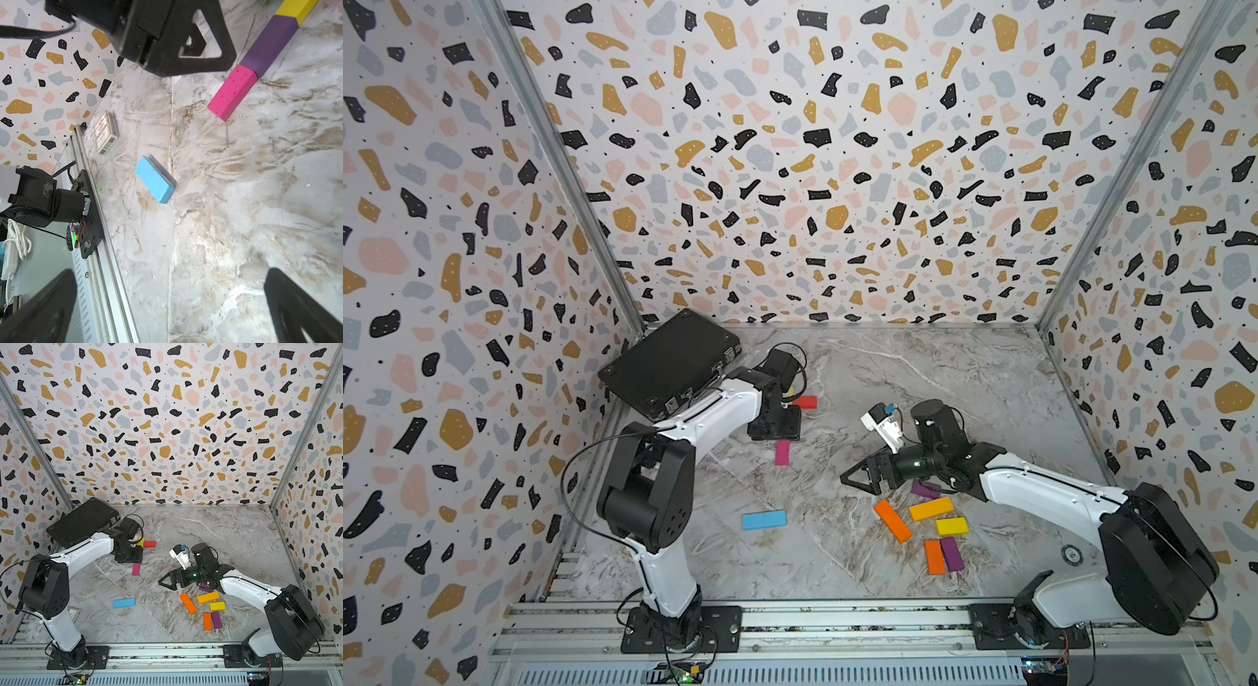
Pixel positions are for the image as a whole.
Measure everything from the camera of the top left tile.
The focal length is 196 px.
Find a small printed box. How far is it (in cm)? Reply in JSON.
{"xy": [105, 132], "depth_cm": 43.4}
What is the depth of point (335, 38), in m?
0.188
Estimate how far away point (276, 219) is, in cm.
18.3
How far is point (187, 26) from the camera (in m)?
0.134
